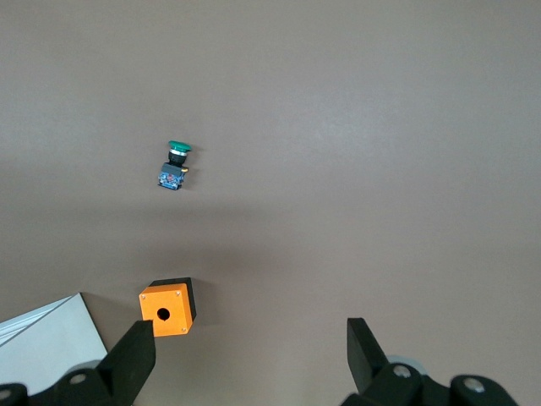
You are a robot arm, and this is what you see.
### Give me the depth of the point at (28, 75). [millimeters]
554 mm

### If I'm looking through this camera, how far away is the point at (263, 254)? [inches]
23.2 in

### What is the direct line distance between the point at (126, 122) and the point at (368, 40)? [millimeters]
431 mm

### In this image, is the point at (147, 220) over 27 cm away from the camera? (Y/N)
Y

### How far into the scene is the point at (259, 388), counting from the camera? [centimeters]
62.9 cm

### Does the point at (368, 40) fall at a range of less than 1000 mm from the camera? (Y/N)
Y

